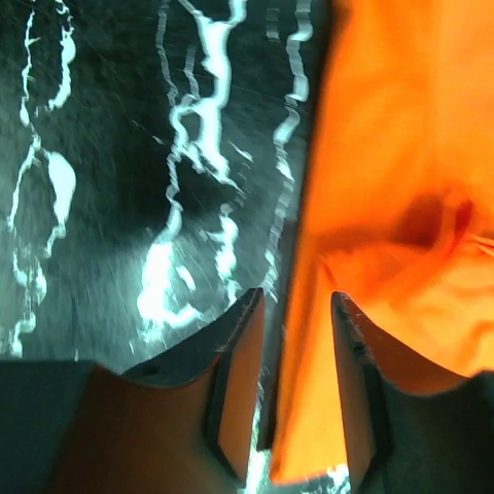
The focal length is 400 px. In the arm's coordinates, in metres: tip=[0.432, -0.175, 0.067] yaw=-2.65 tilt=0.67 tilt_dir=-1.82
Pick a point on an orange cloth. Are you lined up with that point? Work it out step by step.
Orange cloth: pixel (464, 110)
Going straight down, the gripper lands at: (243, 250)
Offset right in the image ≈ 0.118 m
Offset up in the image ≈ 0.064 m
Image right, in the arm's axes = (cos(yaw), sin(yaw)) = (cos(-2.65), sin(-2.65)) = (-0.882, -0.472)
Image up, in the arm's axes = (-sin(yaw), cos(yaw)) = (0.472, -0.882)
Move = offset right · image right + offset up · image up = 0.118 · (-0.882, -0.472) + 0.064 · (0.472, -0.882) = (-0.074, -0.112) m
Goal = tip + move = (0.432, -0.175) + (-0.074, -0.112) = (0.358, -0.287) m
Distance to move = √((-0.074)² + (-0.112)²) = 0.134 m
Lined up (within 0.02 m)? 0.134 ≥ 0.02, so no
